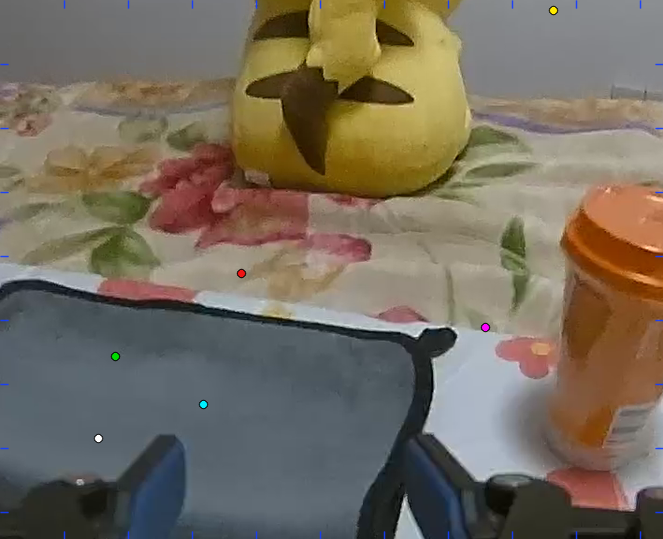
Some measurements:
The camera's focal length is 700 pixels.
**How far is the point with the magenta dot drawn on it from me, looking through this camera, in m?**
0.486 m

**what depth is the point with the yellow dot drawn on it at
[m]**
1.495 m

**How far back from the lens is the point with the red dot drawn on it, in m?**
0.556 m

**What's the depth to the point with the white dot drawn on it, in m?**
0.340 m

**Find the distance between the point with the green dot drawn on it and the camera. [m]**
0.411 m

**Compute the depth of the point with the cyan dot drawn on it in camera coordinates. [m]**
0.373 m

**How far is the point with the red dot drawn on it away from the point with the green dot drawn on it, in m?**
0.165 m

